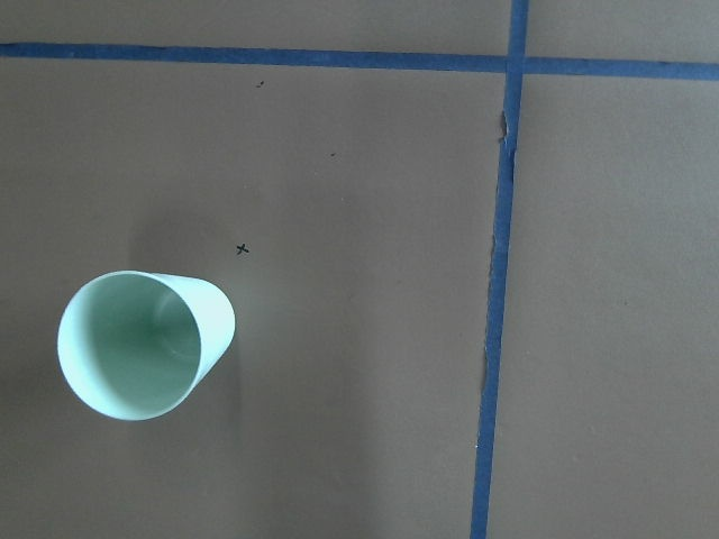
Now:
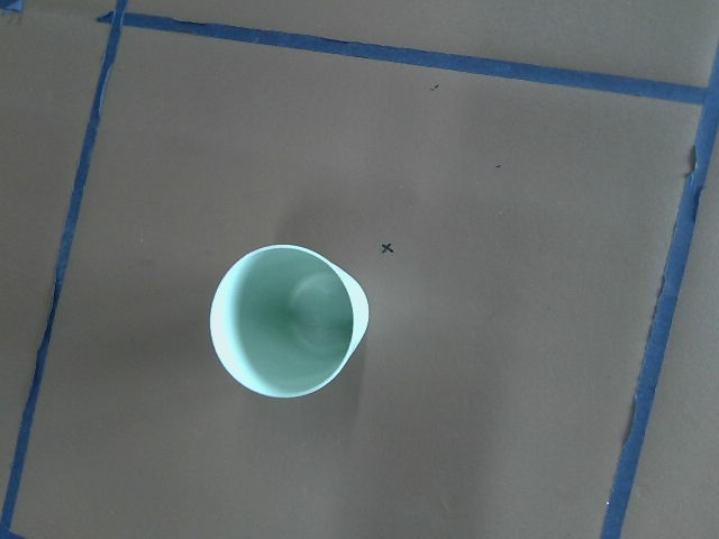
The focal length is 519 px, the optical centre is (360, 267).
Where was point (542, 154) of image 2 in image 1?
[371, 137]
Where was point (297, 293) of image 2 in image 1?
[160, 308]
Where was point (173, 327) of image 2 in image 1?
[42, 362]
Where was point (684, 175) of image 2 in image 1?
[499, 140]
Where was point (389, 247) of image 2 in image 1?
[244, 248]
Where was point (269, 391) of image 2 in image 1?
[133, 415]
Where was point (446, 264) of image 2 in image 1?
[300, 255]
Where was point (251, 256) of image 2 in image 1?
[88, 287]
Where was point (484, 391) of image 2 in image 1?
[354, 368]
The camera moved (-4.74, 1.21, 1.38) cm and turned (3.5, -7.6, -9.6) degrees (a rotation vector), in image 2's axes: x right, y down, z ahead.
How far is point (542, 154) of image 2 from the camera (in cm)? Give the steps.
In image 1: (371, 137)
Lens distortion: small
Corrected for the turn = (371, 137) rotated by (-3.5, 7.6, 9.6) degrees = (459, 178)
Parallax in x = 459 - 542 = -83 px
Pixels from centre = 459 - 360 = 99 px
Depth = (focal length · move right - pixels from centre · move ahead) / parallax = (519 · (-4.74) - 99 · 1.38) / (-83) = (-2460.06 - 136.62) / (-83) = -2596.68 / (-83) = 31.3 cm
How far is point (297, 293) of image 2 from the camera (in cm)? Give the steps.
In image 1: (160, 308)
Lens distortion: small
Corrected for the turn = (160, 308) rotated by (-3.5, 7.6, 9.6) degrees = (228, 310)
Parallax in x = 228 - 297 = -69 px
Pixels from centre = 228 - 360 = -132 px
Depth = (focal length · move right - pixels from centre · move ahead) / parallax = (519 · (-4.74) - (-132) · 1.38) / (-69) = (-2460.06 - (-182.16)) / (-69) = -2277.9 / (-69) = 33.0 cm
